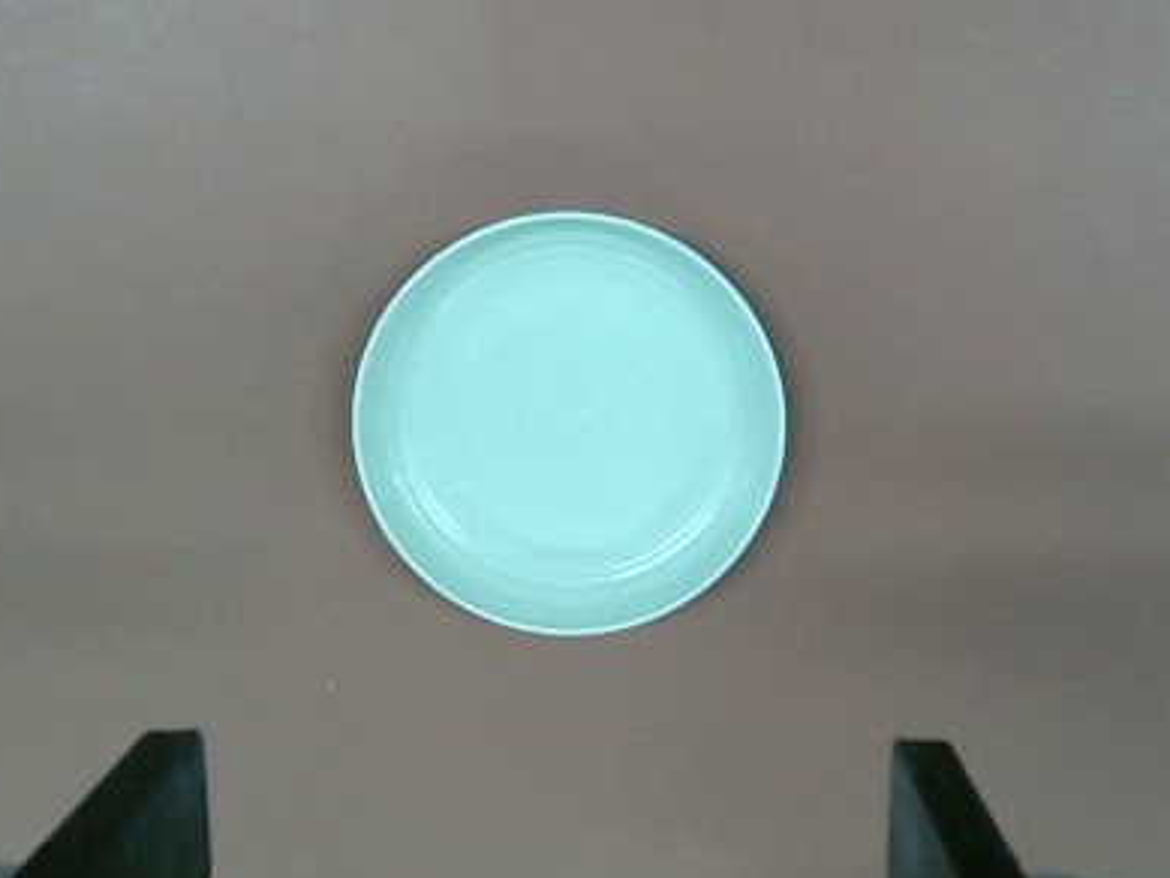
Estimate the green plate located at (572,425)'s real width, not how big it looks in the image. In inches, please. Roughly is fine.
My estimate is 8 in.
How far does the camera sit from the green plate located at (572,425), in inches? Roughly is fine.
Around 22 in.
